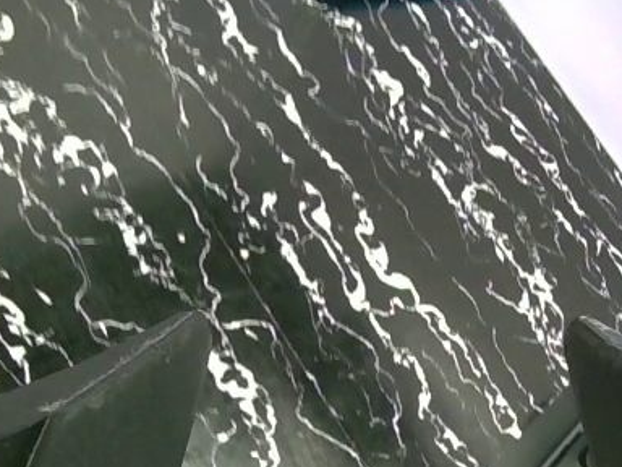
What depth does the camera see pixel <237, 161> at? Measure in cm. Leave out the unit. 54.1
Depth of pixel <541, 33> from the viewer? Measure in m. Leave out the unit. 0.807
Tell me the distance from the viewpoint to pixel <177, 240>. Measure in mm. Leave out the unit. 491
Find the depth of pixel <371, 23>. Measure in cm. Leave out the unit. 68.2
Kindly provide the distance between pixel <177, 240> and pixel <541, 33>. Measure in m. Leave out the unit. 0.579
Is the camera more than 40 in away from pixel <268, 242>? no
